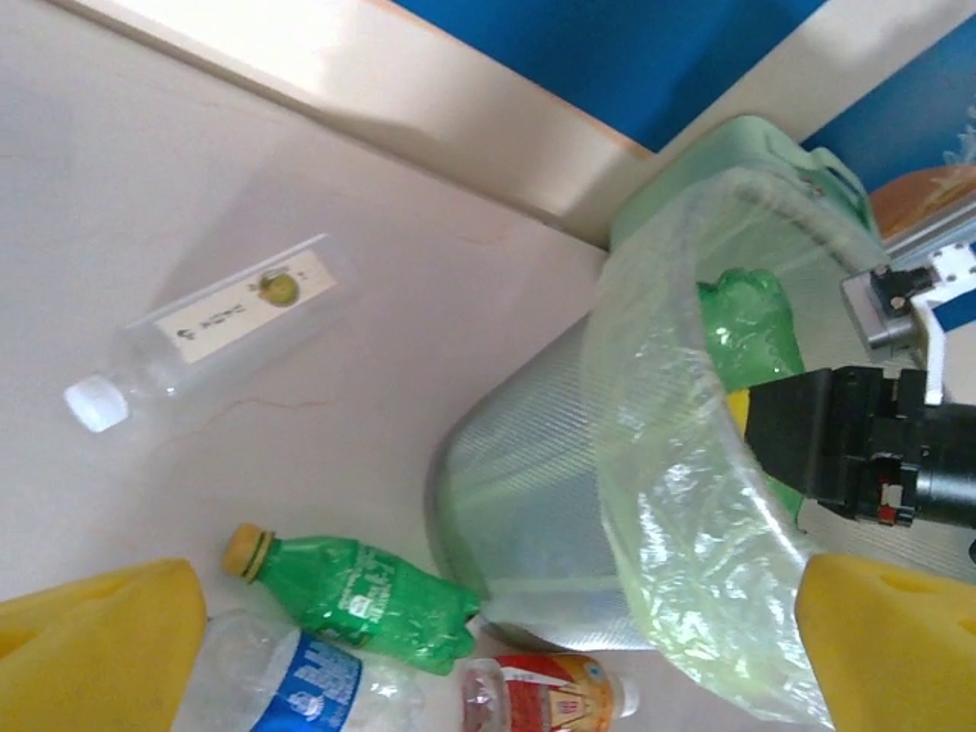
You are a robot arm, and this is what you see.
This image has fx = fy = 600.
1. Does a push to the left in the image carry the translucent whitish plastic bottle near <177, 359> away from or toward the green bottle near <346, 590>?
away from
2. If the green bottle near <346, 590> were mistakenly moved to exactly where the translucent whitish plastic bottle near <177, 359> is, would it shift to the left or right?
left
